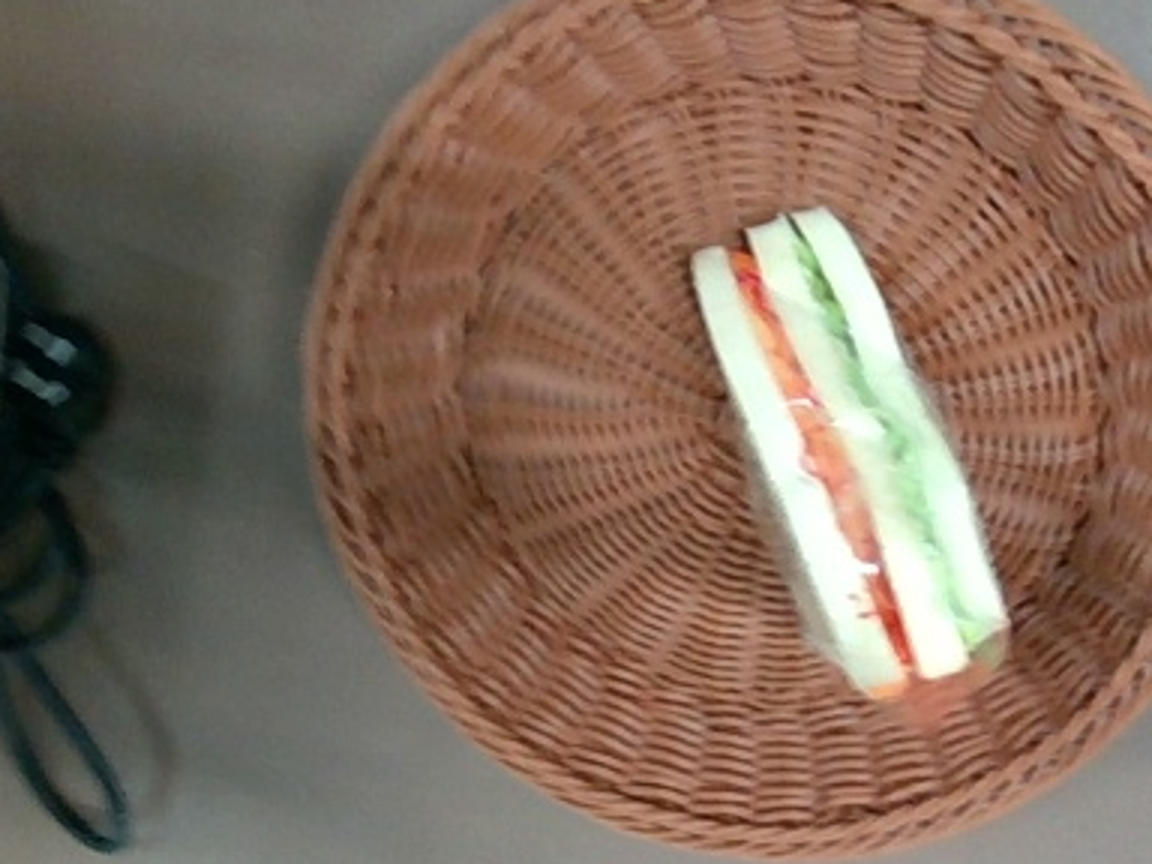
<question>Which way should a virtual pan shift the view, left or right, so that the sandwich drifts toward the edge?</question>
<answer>Left</answer>
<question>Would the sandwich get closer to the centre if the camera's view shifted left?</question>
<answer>No</answer>
